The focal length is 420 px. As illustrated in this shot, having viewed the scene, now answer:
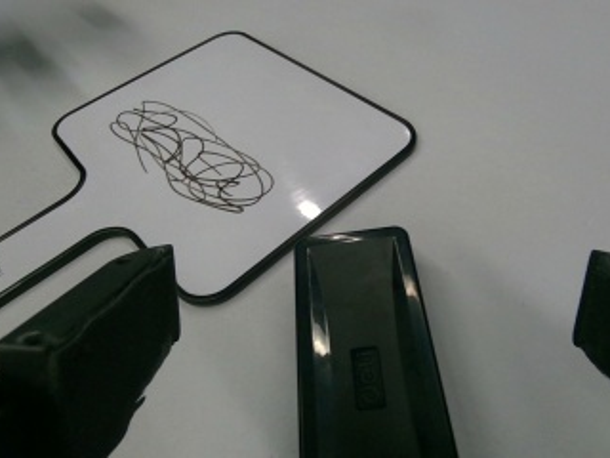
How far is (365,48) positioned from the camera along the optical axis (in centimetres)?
30.3

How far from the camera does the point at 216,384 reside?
173 millimetres

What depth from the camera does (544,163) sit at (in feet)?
0.706

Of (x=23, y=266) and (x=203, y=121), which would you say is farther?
(x=203, y=121)

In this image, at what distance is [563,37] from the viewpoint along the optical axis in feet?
0.906

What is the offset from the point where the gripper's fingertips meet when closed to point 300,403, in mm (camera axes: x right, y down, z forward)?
(-18, 51, 26)

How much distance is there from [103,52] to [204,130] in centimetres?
16.6

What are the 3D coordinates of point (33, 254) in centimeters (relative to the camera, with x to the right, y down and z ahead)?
(-14.4, 1.4, 22.9)

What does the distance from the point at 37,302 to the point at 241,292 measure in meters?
0.104

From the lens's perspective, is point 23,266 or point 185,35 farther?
point 185,35

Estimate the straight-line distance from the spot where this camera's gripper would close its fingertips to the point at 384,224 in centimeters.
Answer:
10.0

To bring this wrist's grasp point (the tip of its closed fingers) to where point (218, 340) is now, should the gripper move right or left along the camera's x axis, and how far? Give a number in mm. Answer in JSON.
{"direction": "left", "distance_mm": 54}

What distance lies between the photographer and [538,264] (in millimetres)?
181

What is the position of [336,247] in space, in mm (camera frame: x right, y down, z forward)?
(13, 7, 170)

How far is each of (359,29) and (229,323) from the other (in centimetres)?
24.9

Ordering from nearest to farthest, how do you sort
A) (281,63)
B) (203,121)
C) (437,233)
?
(437,233), (203,121), (281,63)

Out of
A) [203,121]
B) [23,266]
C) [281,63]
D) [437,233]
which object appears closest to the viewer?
[437,233]

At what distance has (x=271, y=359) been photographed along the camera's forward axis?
0.175 meters

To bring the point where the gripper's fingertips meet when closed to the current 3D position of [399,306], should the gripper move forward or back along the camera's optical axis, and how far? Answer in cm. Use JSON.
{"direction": "forward", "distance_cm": 3.8}

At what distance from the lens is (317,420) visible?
0.132m

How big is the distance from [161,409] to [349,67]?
24.0cm

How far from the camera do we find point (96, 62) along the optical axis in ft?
1.157

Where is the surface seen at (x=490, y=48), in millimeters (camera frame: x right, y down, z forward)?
(131, -127, 281)

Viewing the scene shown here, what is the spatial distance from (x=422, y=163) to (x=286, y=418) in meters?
0.148

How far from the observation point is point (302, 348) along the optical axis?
0.147m

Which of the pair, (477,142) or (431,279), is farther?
(477,142)

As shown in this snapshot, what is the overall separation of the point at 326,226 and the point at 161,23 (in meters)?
0.282
